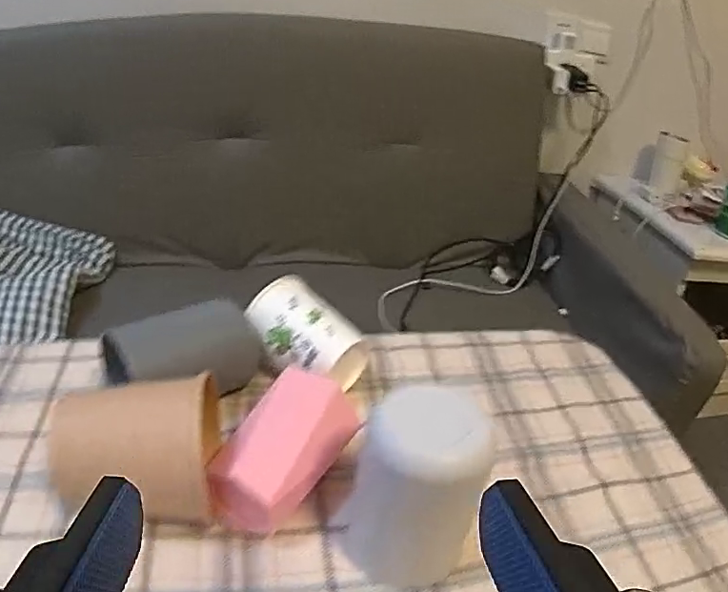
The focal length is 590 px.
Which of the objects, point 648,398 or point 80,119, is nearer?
point 648,398

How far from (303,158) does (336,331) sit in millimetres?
652

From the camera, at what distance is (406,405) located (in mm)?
288

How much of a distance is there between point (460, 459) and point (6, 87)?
3.319 feet

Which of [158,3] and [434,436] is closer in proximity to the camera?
[434,436]

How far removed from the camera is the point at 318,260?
3.547 feet

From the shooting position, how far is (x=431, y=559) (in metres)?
0.291

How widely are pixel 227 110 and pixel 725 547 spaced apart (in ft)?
3.085

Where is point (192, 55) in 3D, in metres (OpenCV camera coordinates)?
(-0.285, -0.416, 0.916)

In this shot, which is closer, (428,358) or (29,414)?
(29,414)

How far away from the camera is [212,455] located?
33.8 centimetres

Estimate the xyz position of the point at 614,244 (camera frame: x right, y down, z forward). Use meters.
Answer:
(0.440, -0.094, 0.964)

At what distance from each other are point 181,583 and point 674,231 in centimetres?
108.3

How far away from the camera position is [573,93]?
1.098m

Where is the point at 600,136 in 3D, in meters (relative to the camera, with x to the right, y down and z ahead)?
(0.551, -0.371, 1.249)

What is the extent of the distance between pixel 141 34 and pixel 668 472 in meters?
0.977

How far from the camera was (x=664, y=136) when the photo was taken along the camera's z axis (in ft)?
3.893

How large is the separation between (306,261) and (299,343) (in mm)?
668

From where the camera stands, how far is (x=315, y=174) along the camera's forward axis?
1029 mm

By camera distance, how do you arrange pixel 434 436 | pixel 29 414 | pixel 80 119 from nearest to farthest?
1. pixel 434 436
2. pixel 29 414
3. pixel 80 119

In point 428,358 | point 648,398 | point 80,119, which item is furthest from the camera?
point 80,119

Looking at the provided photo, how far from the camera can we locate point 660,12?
1117mm

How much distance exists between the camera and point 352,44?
0.961m
